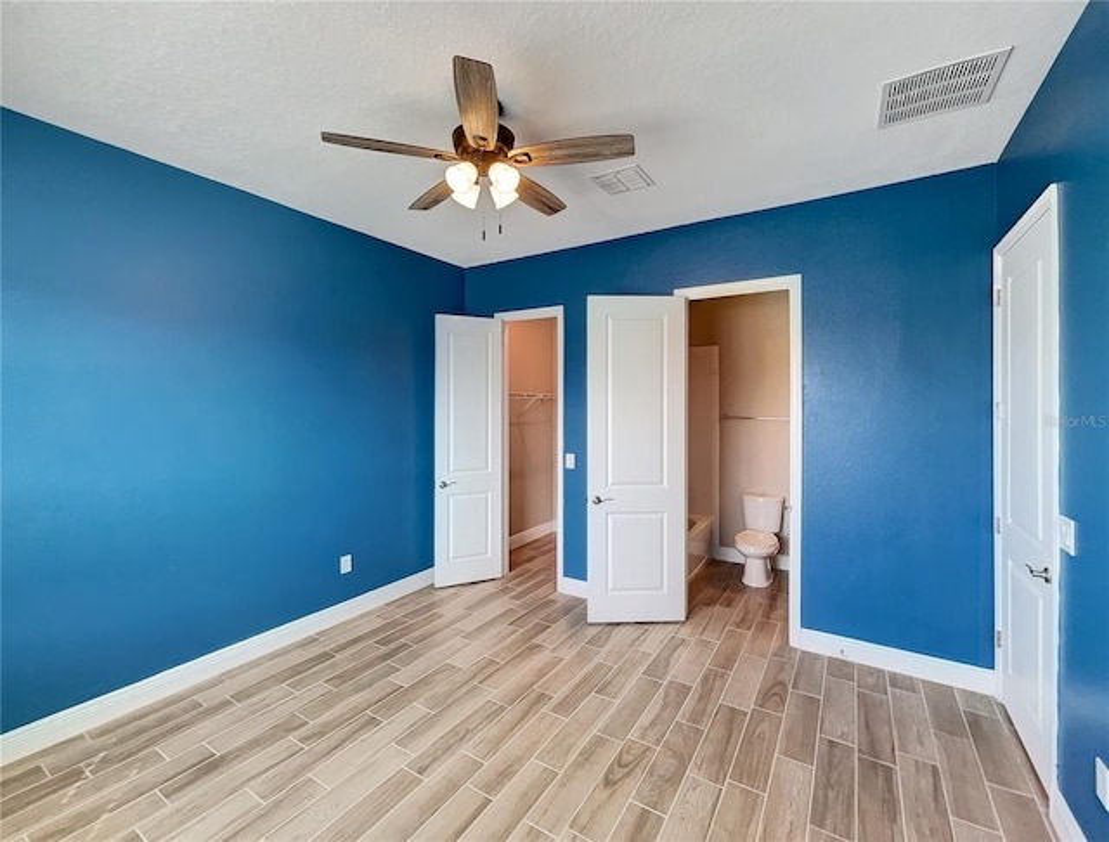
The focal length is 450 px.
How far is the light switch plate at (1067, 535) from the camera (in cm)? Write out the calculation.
Edge pixels: (1068, 516), (1068, 555)
Actual size ≈ 13.5 cm
Size in the image = 555 - 516 = 39 px
Distance from the camera = focal length · actual size / size in the image = 450 · 13.5 / 39 = 155.8 cm
